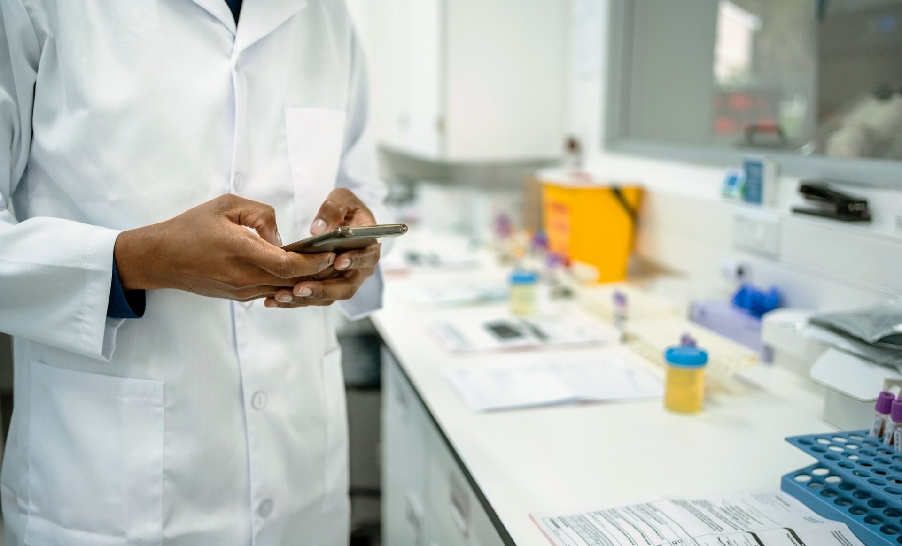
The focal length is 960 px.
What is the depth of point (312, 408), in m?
1.23
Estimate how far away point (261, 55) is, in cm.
116.6
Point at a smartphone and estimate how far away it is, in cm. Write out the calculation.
Location: (346, 239)
Edge pixels: (282, 249), (406, 228)
Apparent size = √((406 − 282)² + (249 − 228)²) = 126 px
Actual size ≈ 13.1 cm
Distance from the camera = focal length × actual size / apparent size = 960 × 13.1 / 126 = 99.8 cm
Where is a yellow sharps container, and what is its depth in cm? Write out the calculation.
Location: (592, 223)
Edge pixels: (543, 181), (629, 256)
Apparent size = √((629 − 543)² + (256 − 181)²) = 114 px
Actual size ≈ 24.2 cm
Distance from the camera = focal length × actual size / apparent size = 960 × 24.2 / 114 = 203.8 cm
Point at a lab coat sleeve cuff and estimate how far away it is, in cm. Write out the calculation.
Location: (98, 298)
Edge pixels: (96, 357), (102, 229)
Apparent size = √((102 − 96)² + (357 − 229)²) = 128 px
Actual size ≈ 13.9 cm
Distance from the camera = focal length × actual size / apparent size = 960 × 13.9 / 128 = 104.2 cm
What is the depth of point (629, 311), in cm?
170.1
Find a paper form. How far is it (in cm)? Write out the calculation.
Location: (550, 381)
Edge pixels: (451, 385), (658, 379)
Apparent size = √((658 − 451)² + (385 − 379)²) = 207 px
Actual size ≈ 30.8 cm
Distance from the camera = focal length × actual size / apparent size = 960 × 30.8 / 207 = 142.8 cm
